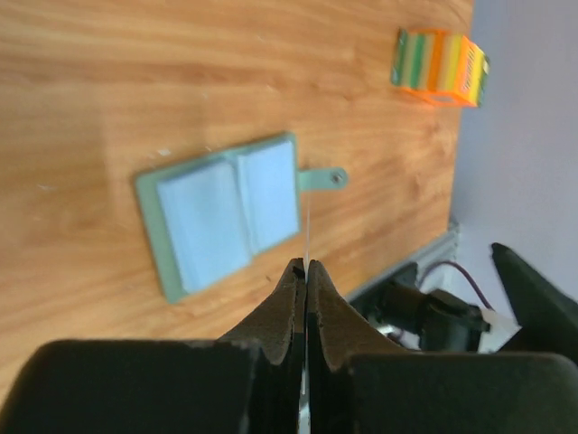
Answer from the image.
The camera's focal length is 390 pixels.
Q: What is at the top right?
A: a colourful striped box-like object
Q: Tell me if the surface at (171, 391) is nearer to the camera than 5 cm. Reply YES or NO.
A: YES
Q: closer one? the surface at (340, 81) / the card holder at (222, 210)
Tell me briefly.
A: Going with the card holder at (222, 210).
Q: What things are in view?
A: An open green holder with pale panels and a strap, a striped block-like object, a tabletop, dark gripper fingers and some black equipment with a cable.
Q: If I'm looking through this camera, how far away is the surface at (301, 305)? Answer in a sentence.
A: The surface at (301, 305) sits about 9.9 cm away.
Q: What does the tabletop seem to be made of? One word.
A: wood
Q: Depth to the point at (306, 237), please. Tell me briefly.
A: Close to 42.7 cm.
